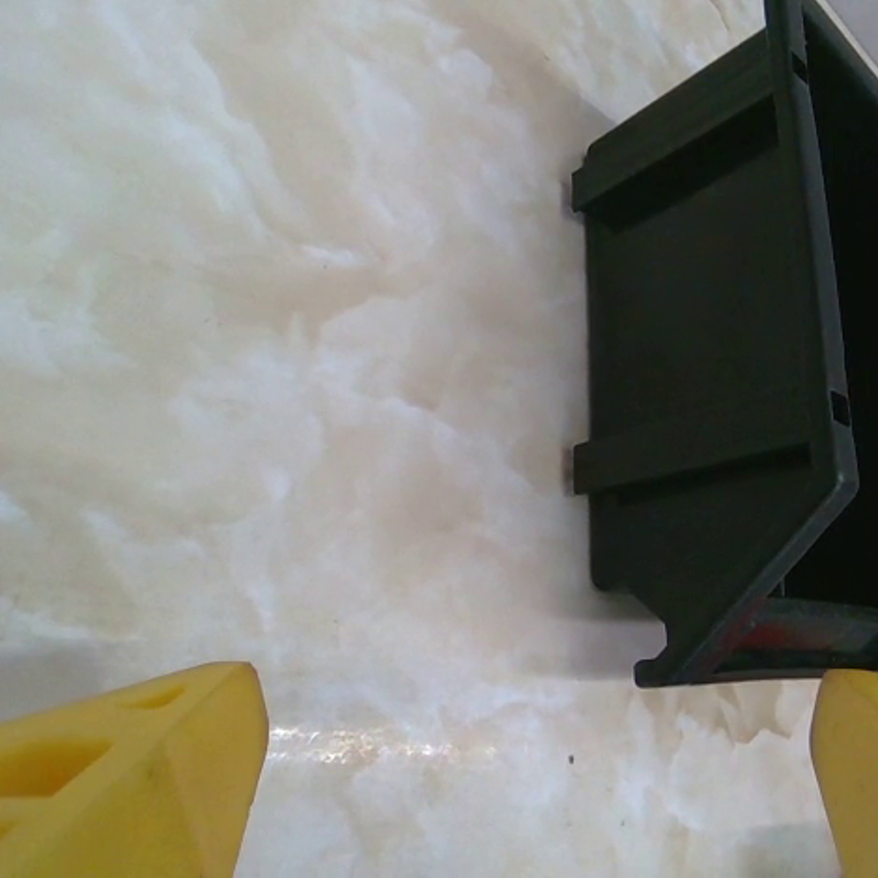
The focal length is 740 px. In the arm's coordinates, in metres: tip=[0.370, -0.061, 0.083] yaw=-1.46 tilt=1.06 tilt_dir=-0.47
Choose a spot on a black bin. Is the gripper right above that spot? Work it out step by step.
Black bin: pixel (793, 471)
Spot straight below the gripper: (287, 704)
Error right in the image ~ 0.073 m
Error up in the image ~ 0.047 m
Image right, in the arm's axes = (cos(yaw), sin(yaw)) = (cos(-1.46), sin(-1.46)) = (0.111, -0.994)
Image up, in the arm's axes = (-sin(yaw), cos(yaw)) = (0.994, 0.111)
Move = error right * image right + error up * image up = 0.073 * (0.111, -0.994) + 0.047 * (0.994, 0.111) = (0.055, -0.067) m
Goal = tip + move = (0.370, -0.061) + (0.055, -0.067) = (0.425, -0.128) m
Distance to move = sqrt(0.055**2 + (-0.067)**2) = 0.087 m
Lined up (within 0.02 m)? 0.087 >= 0.02, so no
